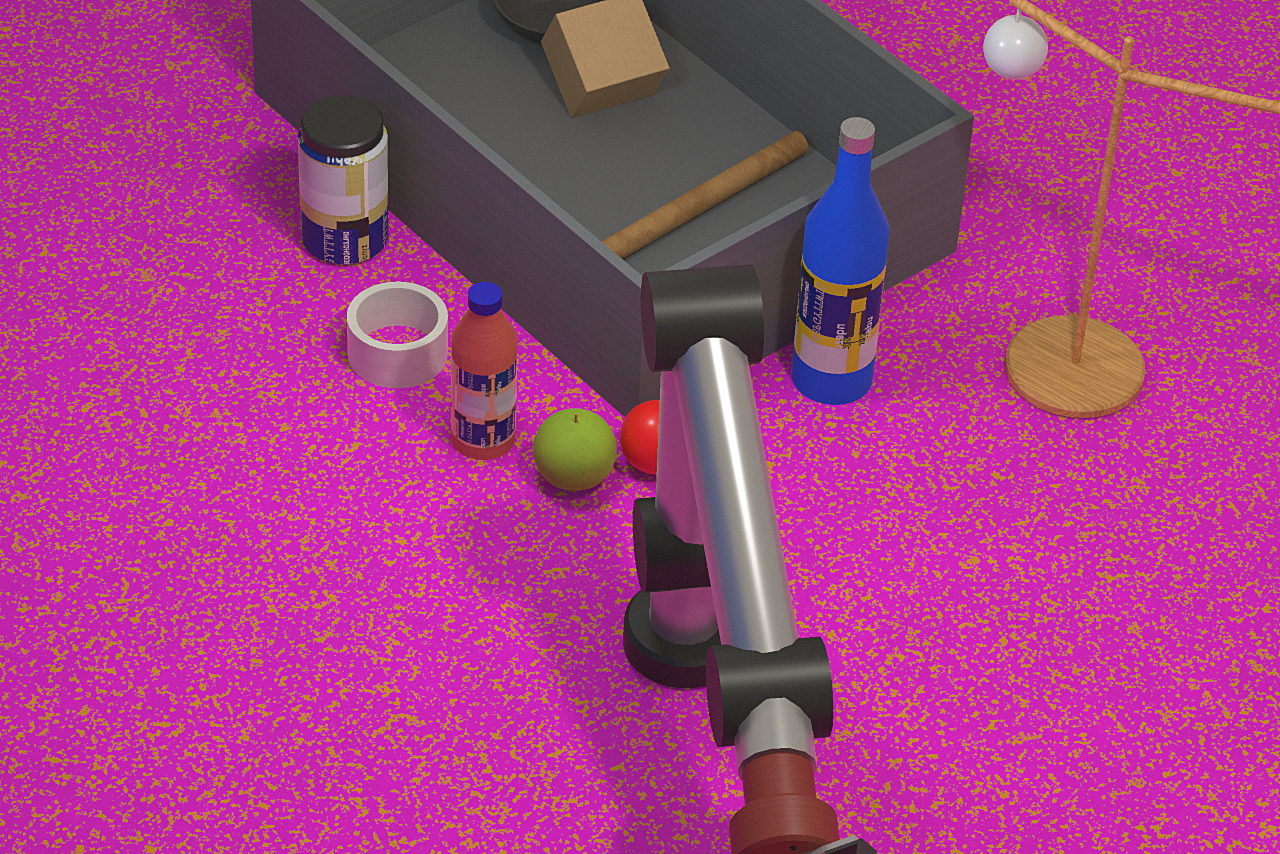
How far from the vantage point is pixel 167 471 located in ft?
11.025

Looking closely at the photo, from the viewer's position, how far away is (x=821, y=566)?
3308mm

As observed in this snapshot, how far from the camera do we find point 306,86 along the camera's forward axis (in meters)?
3.646

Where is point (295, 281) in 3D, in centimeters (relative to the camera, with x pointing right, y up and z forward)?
(-32.6, 13.8, 354.6)

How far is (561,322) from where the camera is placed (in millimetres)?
3448

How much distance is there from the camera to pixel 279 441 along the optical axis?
3.393m

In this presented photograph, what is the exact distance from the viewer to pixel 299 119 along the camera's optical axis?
3689mm

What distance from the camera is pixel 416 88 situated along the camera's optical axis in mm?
3490

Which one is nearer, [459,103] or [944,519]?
[944,519]

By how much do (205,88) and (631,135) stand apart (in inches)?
16.93

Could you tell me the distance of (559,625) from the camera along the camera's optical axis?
3.246 m

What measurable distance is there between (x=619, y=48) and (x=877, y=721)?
82.9 centimetres

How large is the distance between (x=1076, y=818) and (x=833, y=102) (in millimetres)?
852

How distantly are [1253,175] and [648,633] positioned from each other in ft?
2.945

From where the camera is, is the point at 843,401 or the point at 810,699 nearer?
the point at 810,699

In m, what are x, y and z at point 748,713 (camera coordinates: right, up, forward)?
(0.083, -0.220, 2.873)

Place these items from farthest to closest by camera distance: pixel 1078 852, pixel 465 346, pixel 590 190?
1. pixel 590 190
2. pixel 465 346
3. pixel 1078 852
